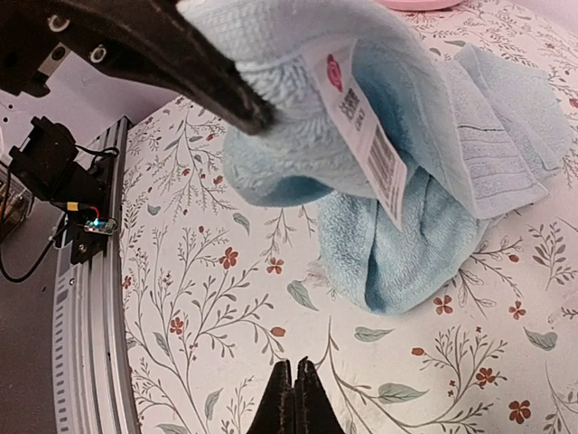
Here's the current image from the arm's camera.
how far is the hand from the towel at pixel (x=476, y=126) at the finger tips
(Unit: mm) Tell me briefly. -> Straight-line range from the fingertips to the towel at pixel (x=476, y=126): 247 millimeters.
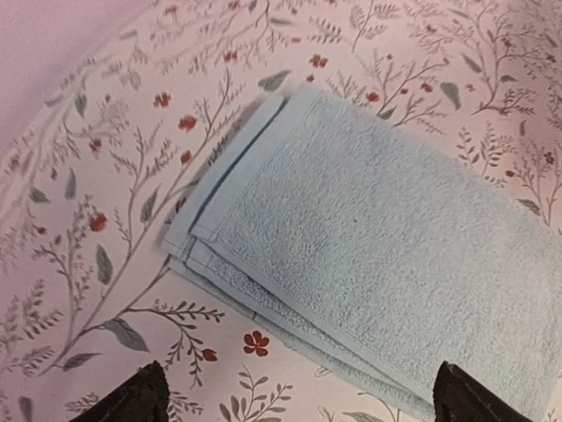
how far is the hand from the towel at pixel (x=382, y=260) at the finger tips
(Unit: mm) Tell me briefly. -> Straight-line range from the fingertips to the towel at pixel (x=382, y=260): 130 millimeters.
